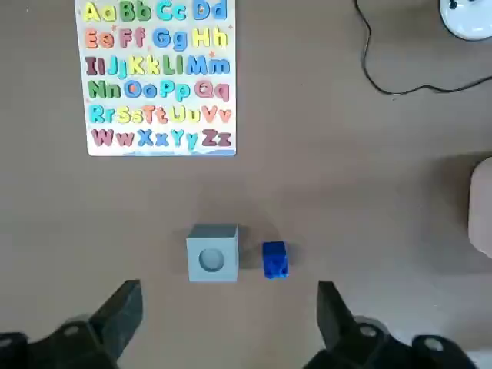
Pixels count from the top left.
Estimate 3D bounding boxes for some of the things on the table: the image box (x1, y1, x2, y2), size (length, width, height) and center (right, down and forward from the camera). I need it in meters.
- light blue cube: [187, 224, 239, 282]; [0.096, 0.094, 0.075]; [-0.061, 0.132, 0.594] m
- small blue block: [262, 241, 289, 279]; [0.047, 0.042, 0.084]; [0.057, 0.145, 0.587] m

